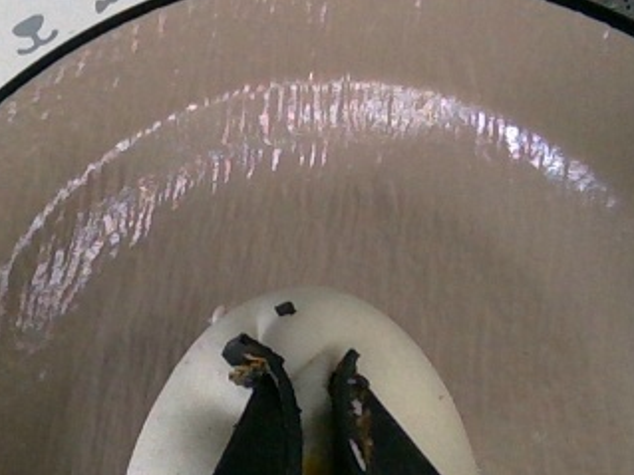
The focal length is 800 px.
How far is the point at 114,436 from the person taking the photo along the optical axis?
6.96 inches

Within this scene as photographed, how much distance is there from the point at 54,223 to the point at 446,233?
0.305ft

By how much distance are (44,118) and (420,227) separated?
9.4 cm

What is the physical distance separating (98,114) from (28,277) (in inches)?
1.69

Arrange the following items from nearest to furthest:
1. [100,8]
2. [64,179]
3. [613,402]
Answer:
[613,402] < [64,179] < [100,8]

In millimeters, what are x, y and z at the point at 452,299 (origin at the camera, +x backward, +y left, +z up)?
(-183, -30, -14)

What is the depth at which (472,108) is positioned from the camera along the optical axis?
0.619 feet

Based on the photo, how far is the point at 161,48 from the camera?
0.191 metres

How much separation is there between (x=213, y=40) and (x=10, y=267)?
73 mm

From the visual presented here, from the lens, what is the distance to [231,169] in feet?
0.643

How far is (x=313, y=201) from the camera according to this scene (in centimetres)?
19.5

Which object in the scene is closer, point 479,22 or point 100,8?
point 479,22

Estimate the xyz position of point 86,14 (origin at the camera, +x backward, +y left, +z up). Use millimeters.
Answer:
(-267, 80, 77)

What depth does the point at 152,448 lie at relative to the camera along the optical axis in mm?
103

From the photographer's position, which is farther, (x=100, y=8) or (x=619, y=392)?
(x=100, y=8)

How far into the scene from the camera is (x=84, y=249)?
18.8 cm

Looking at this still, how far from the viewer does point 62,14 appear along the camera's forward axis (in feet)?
0.880

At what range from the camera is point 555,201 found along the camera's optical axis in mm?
181

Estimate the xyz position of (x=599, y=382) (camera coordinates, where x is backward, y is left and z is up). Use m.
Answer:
(-0.169, -0.057, -0.030)

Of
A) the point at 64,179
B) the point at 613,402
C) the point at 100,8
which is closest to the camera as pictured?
the point at 613,402

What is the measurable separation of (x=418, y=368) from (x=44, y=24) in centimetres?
21.3
